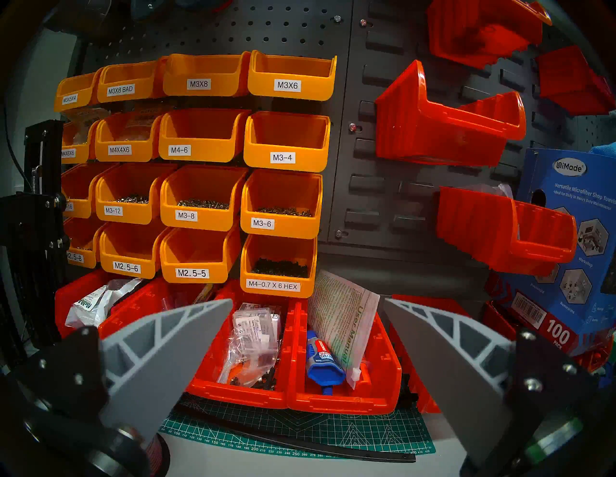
Q: Would you say the spot at pixel (x=310, y=447) or the spot at pixel (x=422, y=78) is farther from the camera?
A: spot at pixel (x=310, y=447)
Q: the spot at pixel (x=158, y=448) further than 100 mm from cam
A: yes
Q: Which is the more distant of the spot at pixel (x=350, y=367) and the spot at pixel (x=443, y=317)?
A: spot at pixel (x=350, y=367)
